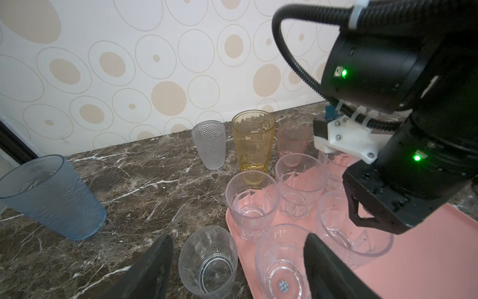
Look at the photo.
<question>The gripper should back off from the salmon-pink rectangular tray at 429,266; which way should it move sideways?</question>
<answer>Left</answer>
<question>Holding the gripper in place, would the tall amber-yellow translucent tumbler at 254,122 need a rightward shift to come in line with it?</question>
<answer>Nope</answer>
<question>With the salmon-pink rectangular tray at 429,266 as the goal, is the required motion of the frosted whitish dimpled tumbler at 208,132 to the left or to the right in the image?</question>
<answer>Right</answer>
